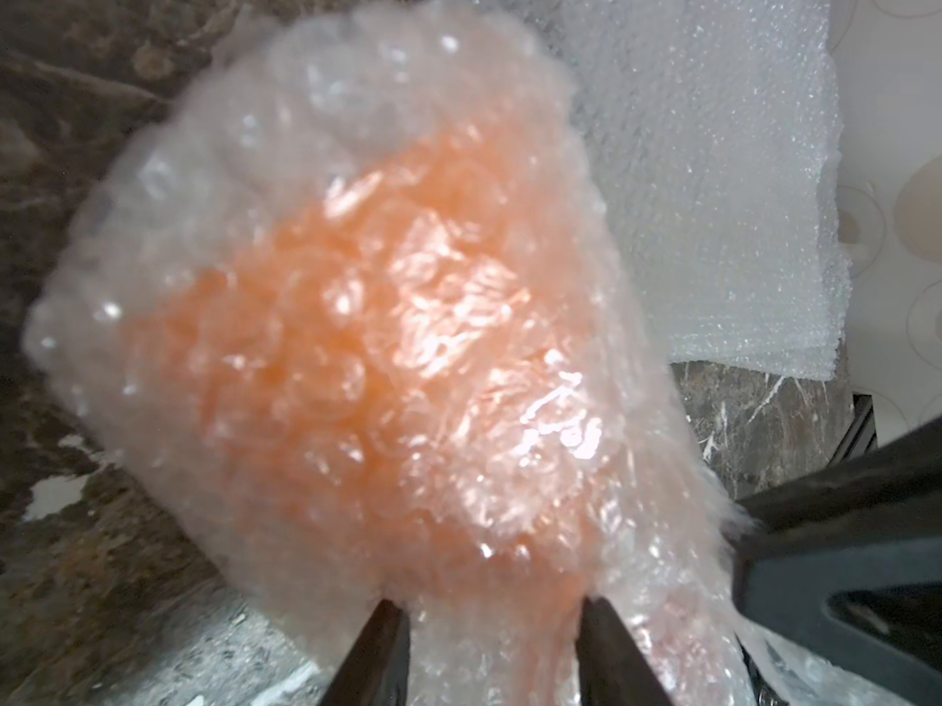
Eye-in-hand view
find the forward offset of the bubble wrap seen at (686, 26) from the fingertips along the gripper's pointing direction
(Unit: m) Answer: 0.265m.
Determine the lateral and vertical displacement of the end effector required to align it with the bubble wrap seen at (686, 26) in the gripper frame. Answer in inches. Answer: 4.5in to the right, 4.9in up.
